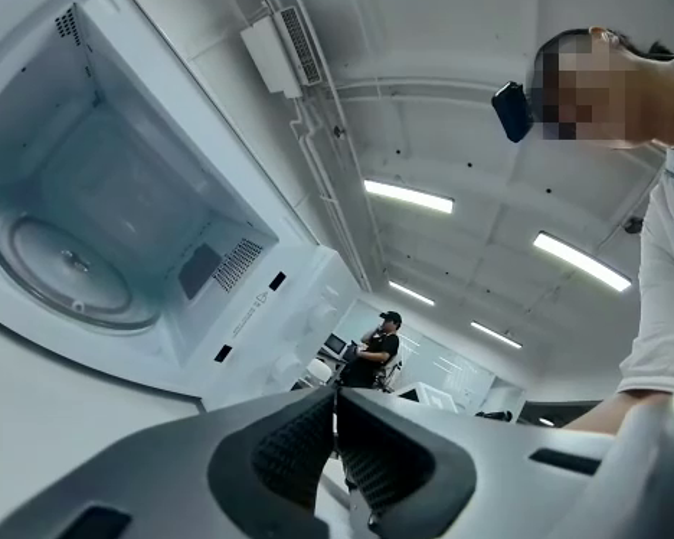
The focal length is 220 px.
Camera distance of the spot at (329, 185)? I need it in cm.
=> about 327.2 cm
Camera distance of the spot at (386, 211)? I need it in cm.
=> about 417.9 cm
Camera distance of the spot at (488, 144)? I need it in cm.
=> about 202.9 cm
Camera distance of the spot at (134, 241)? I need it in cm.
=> about 30.0 cm
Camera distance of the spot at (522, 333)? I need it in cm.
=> about 431.7 cm
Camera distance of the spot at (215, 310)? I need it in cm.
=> about 21.2 cm
